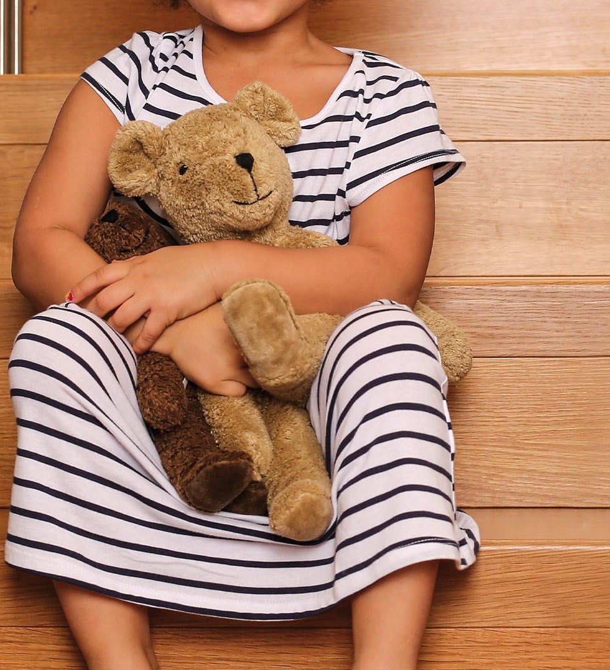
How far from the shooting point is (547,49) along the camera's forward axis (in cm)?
159

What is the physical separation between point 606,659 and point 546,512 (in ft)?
0.61

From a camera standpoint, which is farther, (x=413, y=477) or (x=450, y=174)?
(x=450, y=174)

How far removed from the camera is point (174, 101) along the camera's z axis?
1.20 meters

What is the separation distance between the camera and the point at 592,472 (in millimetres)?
1141

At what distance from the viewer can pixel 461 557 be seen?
35.7 inches

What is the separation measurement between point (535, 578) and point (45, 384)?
1.35 ft

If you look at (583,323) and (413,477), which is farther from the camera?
(583,323)

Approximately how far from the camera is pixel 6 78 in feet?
4.54

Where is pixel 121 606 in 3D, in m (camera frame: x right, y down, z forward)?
(-0.14, 0.21, 0.92)

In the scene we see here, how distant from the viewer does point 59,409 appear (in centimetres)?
91

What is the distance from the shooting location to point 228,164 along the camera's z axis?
1020 millimetres

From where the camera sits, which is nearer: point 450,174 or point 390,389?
point 390,389

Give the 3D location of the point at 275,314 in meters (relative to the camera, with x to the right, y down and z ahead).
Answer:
(-0.02, -0.02, 0.93)

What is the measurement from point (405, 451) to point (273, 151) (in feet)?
1.03

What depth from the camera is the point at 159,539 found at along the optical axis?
0.94 meters

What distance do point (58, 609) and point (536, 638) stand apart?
378 mm

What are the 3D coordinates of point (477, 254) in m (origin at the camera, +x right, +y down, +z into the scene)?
(0.20, -0.09, 1.41)

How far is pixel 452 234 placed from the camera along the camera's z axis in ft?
4.61

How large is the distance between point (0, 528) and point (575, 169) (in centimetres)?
76

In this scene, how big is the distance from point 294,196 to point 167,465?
12.8 inches
